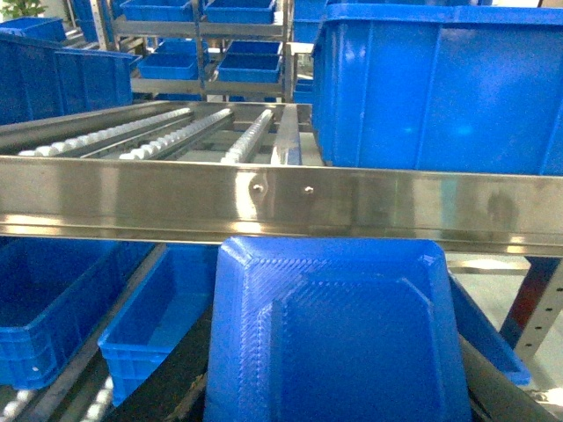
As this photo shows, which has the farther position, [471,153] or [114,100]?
[114,100]

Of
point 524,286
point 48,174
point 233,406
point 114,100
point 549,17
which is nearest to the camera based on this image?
point 233,406

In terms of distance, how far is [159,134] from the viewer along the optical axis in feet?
3.08

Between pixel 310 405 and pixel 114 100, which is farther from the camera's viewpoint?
pixel 114 100

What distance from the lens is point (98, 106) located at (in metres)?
1.00

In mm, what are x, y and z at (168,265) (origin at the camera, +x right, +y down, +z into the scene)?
(-334, 124, 984)

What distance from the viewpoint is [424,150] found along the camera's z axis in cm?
38.4

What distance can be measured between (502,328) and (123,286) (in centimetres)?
100.8

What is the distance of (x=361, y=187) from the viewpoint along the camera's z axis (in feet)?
1.26

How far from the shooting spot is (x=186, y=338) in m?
0.07

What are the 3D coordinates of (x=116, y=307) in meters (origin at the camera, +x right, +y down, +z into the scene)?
(-0.473, 0.239, 0.973)

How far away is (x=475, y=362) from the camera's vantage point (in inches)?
2.63

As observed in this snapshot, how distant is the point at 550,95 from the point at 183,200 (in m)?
0.40

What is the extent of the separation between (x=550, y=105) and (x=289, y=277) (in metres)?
0.42

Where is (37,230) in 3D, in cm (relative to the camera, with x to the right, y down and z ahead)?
(-29.1, 1.2, 40.9)

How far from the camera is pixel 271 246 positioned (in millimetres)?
66

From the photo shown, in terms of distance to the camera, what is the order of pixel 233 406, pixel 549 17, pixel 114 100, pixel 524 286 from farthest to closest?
pixel 114 100 → pixel 524 286 → pixel 549 17 → pixel 233 406

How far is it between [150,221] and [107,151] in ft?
1.32

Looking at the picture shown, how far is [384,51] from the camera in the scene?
1.134 ft

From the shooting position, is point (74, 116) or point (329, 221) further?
point (74, 116)

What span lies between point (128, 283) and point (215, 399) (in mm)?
1154

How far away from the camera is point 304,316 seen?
63 millimetres

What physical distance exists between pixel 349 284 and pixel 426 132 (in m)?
0.35
